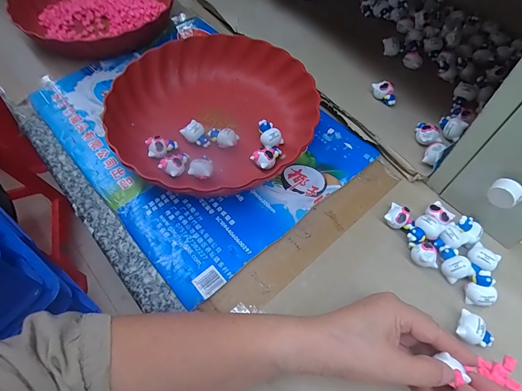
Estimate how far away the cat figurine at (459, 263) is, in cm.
32.7
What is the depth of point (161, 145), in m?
0.379
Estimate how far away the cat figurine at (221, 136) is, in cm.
39.8
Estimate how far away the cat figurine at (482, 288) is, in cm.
31.3
